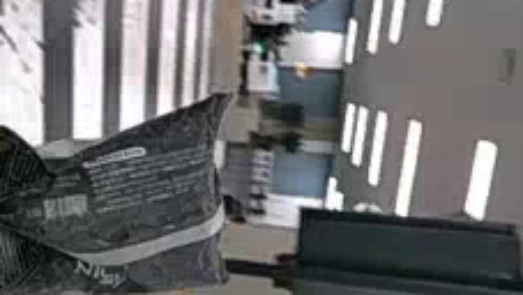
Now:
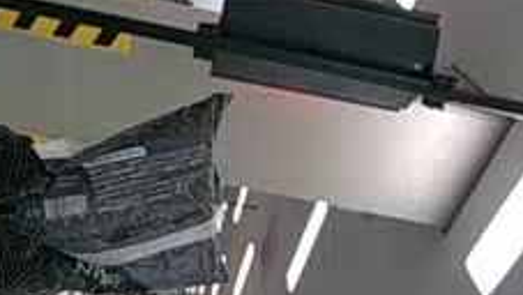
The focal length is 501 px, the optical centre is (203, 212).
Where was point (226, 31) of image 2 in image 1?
[303, 261]
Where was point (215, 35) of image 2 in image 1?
[292, 266]
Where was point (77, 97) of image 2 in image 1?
out of view
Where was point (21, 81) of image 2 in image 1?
out of view
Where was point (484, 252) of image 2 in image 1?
out of view
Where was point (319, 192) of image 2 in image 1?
out of view
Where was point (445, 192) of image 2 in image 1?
out of view
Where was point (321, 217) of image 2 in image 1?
out of view
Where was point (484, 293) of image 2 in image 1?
out of view
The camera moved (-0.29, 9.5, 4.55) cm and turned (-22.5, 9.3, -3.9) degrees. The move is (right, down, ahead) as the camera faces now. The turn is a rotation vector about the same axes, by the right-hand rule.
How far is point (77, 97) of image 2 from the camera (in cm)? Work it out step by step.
In image 1: out of view, so can't triangulate
Depth by eye: about 248.4 cm
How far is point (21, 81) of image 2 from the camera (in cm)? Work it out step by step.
In image 1: out of view, so can't triangulate
Depth by eye: about 245.0 cm
